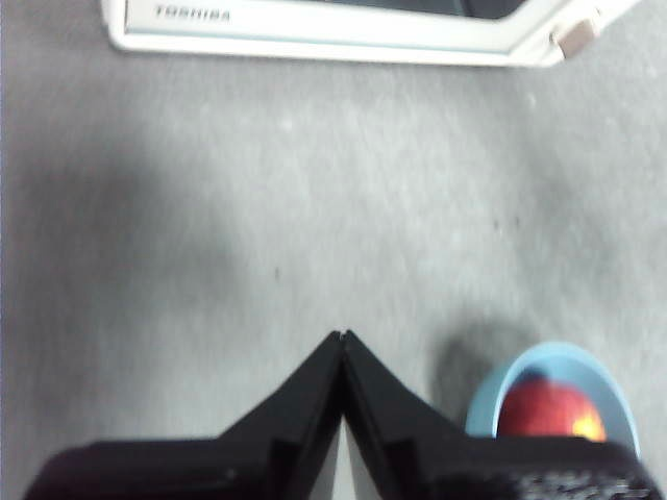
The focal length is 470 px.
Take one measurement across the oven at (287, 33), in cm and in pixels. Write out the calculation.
Physical size ≈ 34.3 cm
Endpoints: (108, 33), (599, 33)
Size in pixels = 599 - 108 = 491 px
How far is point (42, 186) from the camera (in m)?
0.255
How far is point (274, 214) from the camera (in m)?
0.306
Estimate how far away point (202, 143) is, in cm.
30.0
